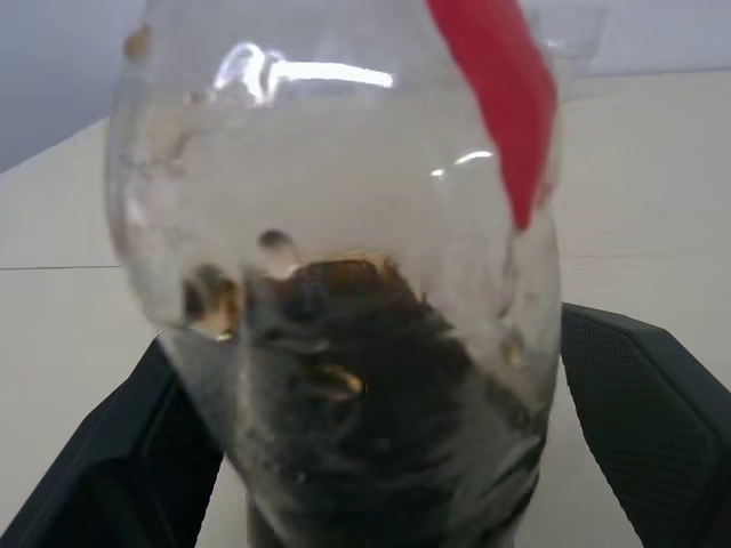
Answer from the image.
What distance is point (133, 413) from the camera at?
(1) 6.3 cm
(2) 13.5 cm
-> 1
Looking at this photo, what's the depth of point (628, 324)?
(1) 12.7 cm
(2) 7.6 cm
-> 2
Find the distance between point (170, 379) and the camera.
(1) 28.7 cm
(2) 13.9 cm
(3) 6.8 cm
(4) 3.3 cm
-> 3
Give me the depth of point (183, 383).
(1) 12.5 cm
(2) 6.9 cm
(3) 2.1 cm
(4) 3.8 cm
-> 2
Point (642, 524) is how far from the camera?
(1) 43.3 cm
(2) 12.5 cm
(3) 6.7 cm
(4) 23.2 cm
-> 3
